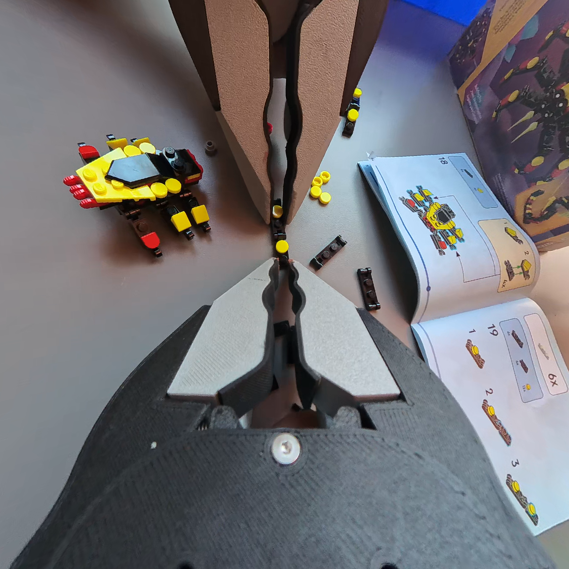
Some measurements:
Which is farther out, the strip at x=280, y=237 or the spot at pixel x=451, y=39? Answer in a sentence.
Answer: Of the strip at x=280, y=237 and the spot at pixel x=451, y=39, the camera is farther from the spot at pixel x=451, y=39.
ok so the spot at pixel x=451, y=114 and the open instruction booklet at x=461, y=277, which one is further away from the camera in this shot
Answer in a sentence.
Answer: Depth comparison of the spot at pixel x=451, y=114 and the open instruction booklet at x=461, y=277: the farther is the spot at pixel x=451, y=114.
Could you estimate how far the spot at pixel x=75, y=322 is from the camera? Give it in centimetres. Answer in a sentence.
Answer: The depth at the spot at pixel x=75, y=322 is 12.8 cm.
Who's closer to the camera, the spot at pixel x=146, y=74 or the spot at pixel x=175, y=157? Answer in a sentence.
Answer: Of the spot at pixel x=146, y=74 and the spot at pixel x=175, y=157, the camera is closer to the spot at pixel x=175, y=157.
